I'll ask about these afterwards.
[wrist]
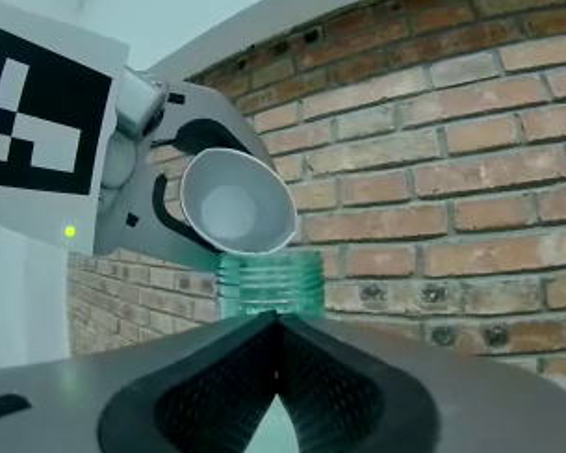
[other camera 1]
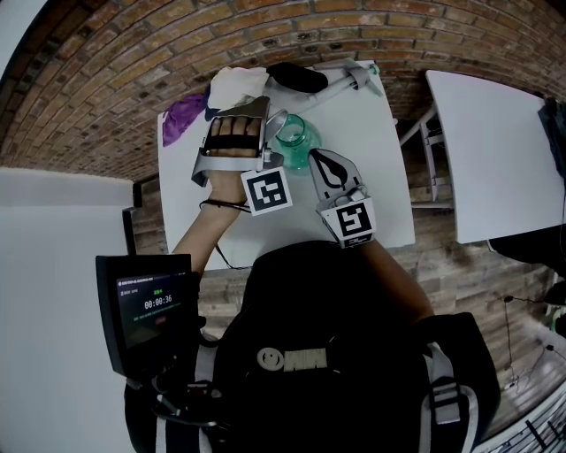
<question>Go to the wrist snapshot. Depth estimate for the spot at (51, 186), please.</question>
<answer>Maybe 8.5 centimeters.</answer>
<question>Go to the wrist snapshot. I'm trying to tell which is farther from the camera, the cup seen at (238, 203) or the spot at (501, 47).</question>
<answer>I think the spot at (501, 47).</answer>
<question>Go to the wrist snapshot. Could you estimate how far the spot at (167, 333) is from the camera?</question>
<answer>About 67.6 centimeters from the camera.</answer>
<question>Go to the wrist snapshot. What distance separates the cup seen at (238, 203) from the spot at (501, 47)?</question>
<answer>Close to 47.8 centimeters.</answer>
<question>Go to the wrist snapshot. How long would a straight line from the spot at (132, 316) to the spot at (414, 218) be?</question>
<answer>78.2 centimeters</answer>
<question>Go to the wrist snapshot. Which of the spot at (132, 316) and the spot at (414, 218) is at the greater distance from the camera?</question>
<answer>The spot at (132, 316) is the more distant one.</answer>
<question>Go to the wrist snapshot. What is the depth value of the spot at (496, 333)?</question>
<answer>I'd estimate 33.5 centimeters.</answer>
